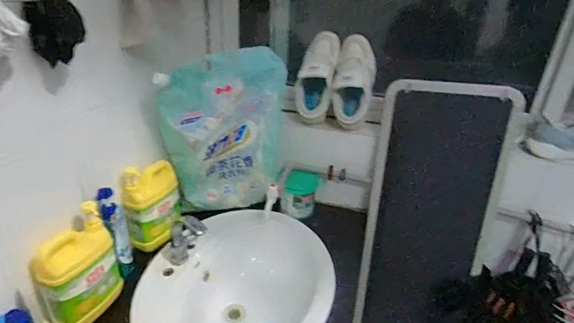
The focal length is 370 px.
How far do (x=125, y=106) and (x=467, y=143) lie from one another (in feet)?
2.90

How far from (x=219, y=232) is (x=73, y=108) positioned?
0.46 meters

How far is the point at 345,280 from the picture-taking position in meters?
1.18

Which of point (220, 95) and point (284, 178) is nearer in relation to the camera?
point (220, 95)

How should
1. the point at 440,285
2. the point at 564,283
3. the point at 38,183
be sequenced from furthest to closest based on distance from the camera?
the point at 440,285 → the point at 564,283 → the point at 38,183

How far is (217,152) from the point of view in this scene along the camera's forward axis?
107.3 centimetres

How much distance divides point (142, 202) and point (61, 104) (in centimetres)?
30.6

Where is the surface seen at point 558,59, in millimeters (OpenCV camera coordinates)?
(703, -264, 956)

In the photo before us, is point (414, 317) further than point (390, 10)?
Yes

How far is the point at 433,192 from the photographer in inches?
44.82

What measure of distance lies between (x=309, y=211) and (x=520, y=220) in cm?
59.1

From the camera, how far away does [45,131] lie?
0.69 metres

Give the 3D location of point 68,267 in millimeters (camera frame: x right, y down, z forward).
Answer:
(-416, 202, 702)

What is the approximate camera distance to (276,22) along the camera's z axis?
3.790 feet

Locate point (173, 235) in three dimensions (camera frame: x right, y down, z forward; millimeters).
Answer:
(-283, 183, 920)

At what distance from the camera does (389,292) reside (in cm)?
136.9

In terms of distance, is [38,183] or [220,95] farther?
[220,95]

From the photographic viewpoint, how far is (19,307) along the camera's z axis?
0.67 meters

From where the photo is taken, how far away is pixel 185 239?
3.127 ft

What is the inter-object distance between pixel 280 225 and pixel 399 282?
1.957 ft

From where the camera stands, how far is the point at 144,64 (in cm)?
86.7

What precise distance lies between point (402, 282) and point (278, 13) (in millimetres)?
1020

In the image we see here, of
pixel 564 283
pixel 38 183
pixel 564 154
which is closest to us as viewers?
pixel 38 183
